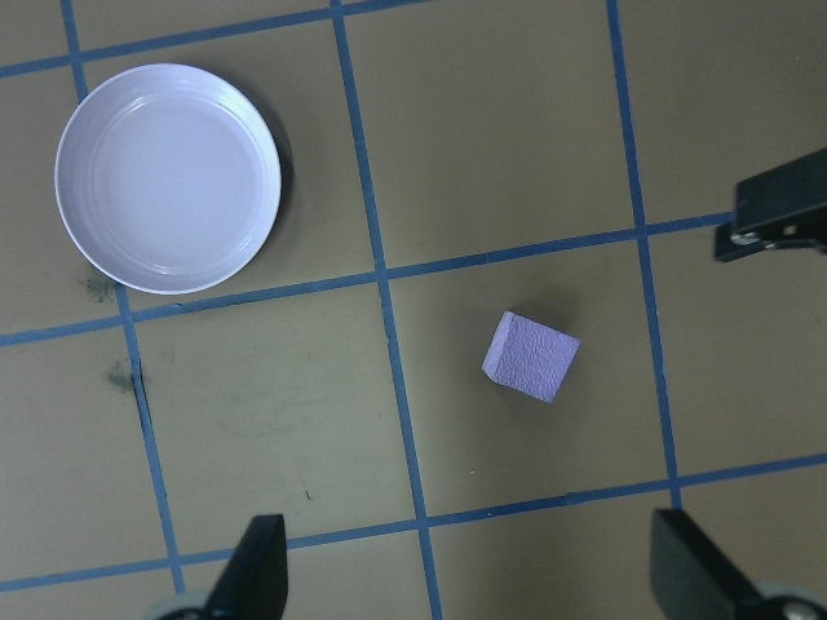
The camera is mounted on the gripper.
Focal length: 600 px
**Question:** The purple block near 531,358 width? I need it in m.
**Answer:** 0.068

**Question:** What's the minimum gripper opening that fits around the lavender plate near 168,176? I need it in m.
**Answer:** 0.199

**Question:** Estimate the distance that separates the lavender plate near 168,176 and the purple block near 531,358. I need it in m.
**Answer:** 0.361

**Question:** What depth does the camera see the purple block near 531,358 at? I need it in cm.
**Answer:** 49.2

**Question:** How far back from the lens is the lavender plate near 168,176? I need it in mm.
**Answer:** 541

